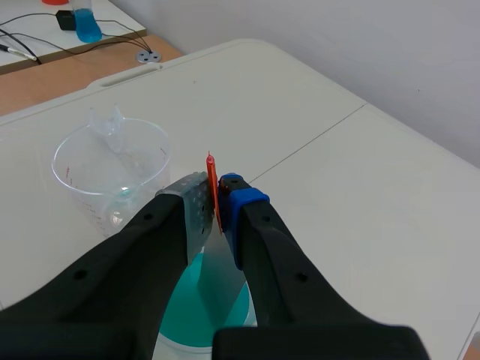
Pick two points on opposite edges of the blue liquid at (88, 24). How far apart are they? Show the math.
Actual size ≈ 5.6 cm
Edge pixels: (77, 27), (96, 23)
Size in the image = √((96 − 77)² + (27 − 23)²) = 19 px
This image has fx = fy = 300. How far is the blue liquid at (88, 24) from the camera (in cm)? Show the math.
Distance from the camera = focal length × actual size ÷ size in the image = 300 × 5.6 ÷ 19 = 88.4 cm
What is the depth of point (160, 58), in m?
0.89
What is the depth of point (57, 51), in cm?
83.3
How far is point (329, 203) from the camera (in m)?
0.35
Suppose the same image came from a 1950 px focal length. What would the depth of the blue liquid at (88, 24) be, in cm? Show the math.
Distance from the camera = focal length × actual size ÷ size in the image = 1950 × 5.6 ÷ 19 = 574.7 cm
